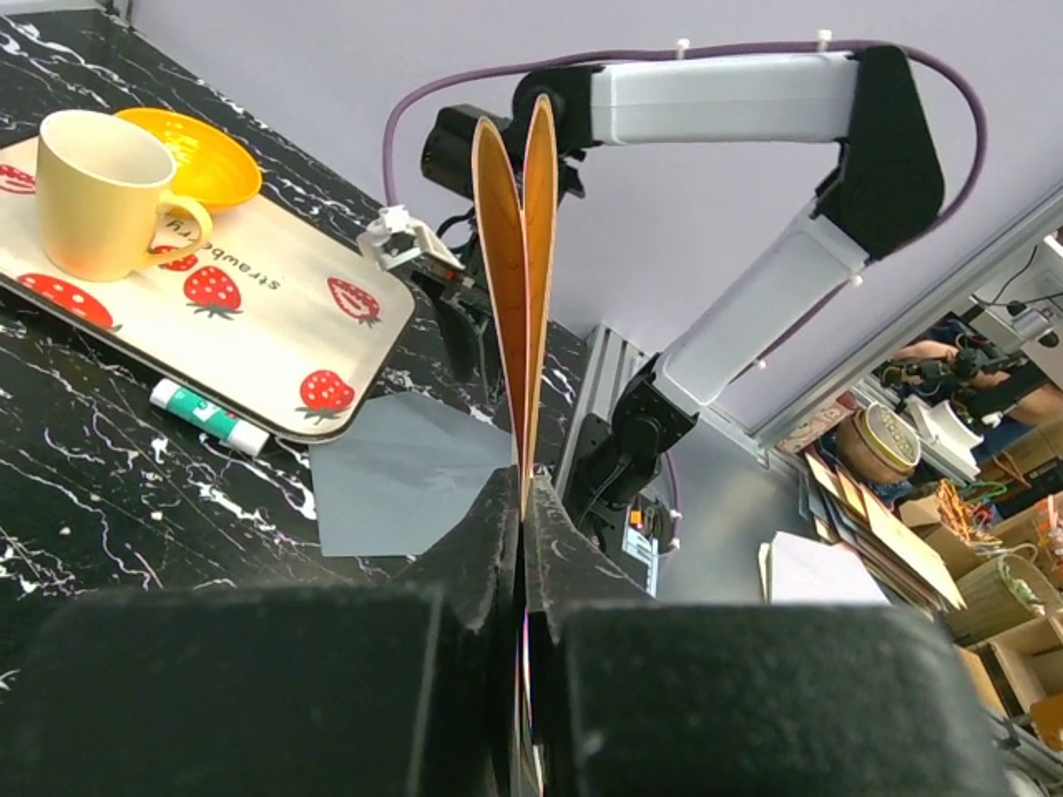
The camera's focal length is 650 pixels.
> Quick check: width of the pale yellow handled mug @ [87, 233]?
9.8 centimetres
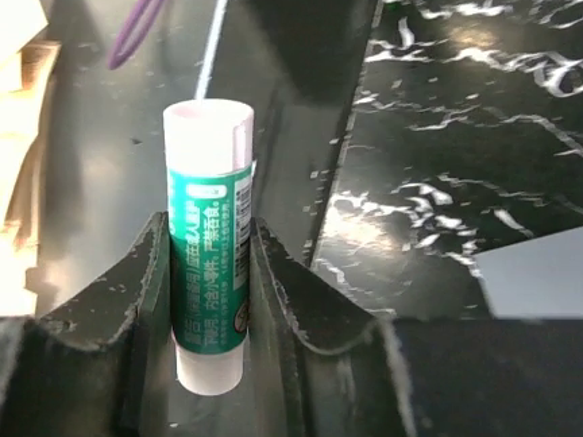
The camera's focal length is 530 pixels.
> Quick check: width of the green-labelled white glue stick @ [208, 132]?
1.7 centimetres
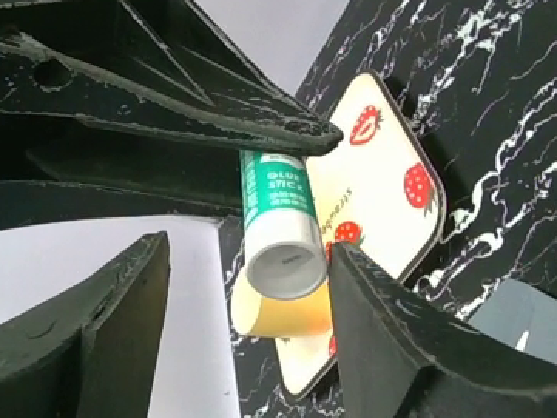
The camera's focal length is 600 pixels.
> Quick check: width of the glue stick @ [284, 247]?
1.7 centimetres
